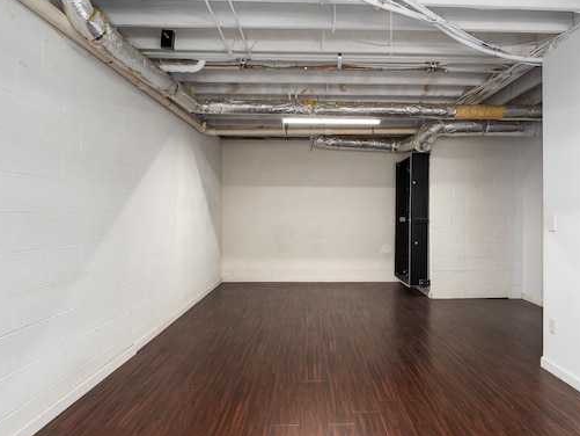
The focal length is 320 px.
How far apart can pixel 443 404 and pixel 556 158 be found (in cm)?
204

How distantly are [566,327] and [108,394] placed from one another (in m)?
3.37

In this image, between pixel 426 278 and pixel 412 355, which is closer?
pixel 412 355

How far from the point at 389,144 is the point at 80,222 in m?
4.37

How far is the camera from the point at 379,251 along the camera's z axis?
568 centimetres

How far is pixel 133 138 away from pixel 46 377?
6.19 feet

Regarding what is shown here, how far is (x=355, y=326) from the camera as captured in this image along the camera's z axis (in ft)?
11.7

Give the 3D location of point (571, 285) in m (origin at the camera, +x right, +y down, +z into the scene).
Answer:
(2.11, 0.51, 2.25)

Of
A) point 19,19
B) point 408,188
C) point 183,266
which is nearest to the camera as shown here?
point 19,19

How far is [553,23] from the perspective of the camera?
2.23 meters

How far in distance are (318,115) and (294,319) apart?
7.82 feet

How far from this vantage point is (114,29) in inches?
88.0

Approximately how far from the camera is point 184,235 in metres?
4.18

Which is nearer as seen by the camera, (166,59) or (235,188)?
(166,59)

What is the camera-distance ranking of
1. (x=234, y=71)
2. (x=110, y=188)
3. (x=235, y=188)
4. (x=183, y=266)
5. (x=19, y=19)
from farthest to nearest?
(x=235, y=188) > (x=183, y=266) > (x=234, y=71) > (x=110, y=188) > (x=19, y=19)

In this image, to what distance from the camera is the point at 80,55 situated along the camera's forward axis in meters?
2.30

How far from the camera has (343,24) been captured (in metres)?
2.33

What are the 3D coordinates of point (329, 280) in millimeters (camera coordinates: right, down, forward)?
(727, 1106, 5767)

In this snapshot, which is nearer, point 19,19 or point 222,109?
point 19,19

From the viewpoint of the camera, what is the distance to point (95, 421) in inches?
81.9

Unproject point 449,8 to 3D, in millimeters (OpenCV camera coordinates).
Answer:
(1201, -1567, 2297)

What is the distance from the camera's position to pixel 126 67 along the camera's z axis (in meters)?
2.53

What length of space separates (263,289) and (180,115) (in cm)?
293
